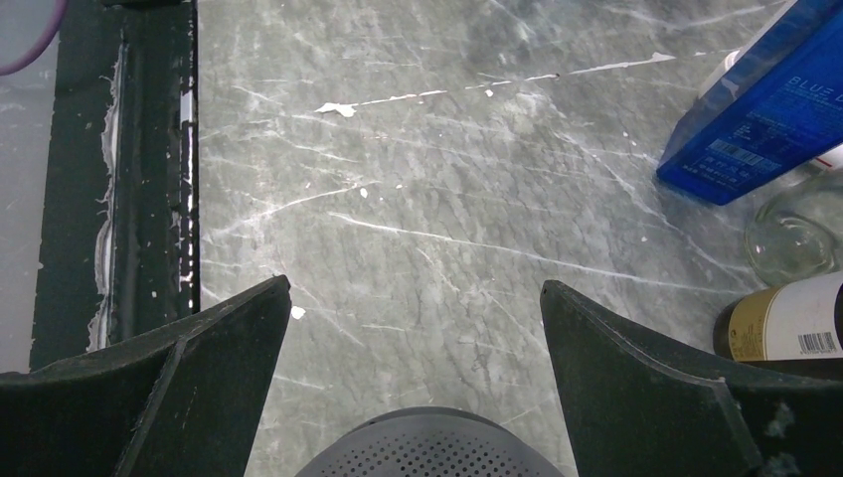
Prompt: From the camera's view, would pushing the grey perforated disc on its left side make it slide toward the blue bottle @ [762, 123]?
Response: yes

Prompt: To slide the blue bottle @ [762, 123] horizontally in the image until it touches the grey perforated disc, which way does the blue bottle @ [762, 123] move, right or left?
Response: left

